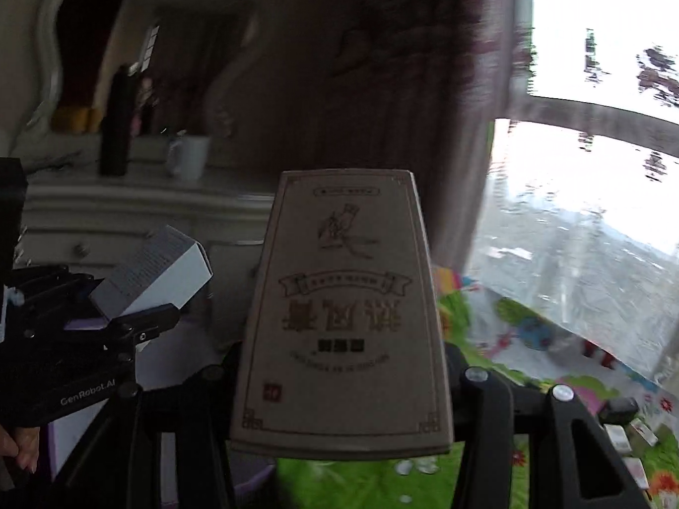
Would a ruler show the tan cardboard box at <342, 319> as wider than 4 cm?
Yep.
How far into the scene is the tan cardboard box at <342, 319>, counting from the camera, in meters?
0.082 m.
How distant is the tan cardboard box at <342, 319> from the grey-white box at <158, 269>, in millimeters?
144 mm.
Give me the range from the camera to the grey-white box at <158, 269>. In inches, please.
6.5 in.
